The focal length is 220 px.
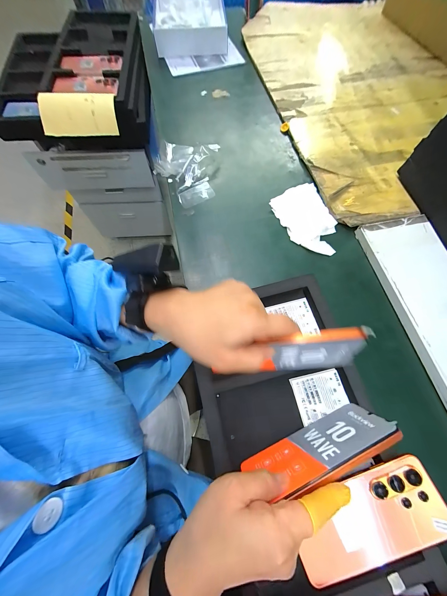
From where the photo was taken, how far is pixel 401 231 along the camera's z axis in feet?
1.302

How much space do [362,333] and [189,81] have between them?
742 millimetres

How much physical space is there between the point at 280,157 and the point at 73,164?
0.676 meters

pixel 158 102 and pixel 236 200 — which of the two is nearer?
pixel 236 200

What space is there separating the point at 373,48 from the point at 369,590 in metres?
1.194

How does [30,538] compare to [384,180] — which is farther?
[384,180]

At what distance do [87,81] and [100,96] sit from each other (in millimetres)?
96

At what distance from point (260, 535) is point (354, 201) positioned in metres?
0.510

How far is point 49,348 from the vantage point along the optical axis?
0.190 m

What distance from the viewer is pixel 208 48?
1.980 feet

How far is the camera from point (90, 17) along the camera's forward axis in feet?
2.109

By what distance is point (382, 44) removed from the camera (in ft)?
2.182

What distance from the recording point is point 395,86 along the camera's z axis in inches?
22.88

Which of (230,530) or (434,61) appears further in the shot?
(434,61)

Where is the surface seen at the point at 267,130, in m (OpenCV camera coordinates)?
(0.105, -0.398, 0.514)

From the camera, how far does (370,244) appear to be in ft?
1.257

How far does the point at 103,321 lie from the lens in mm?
244

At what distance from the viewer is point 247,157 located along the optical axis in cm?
49.0

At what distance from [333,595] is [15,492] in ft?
1.054

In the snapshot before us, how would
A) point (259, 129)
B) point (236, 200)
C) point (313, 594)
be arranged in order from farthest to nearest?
point (259, 129) → point (236, 200) → point (313, 594)

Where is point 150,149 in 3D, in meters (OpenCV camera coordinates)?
(-0.241, -0.489, 0.711)

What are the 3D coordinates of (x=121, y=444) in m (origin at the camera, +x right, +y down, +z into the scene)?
(-0.103, 0.149, 0.219)

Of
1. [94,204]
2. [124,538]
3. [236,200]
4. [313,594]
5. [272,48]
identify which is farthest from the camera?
[94,204]
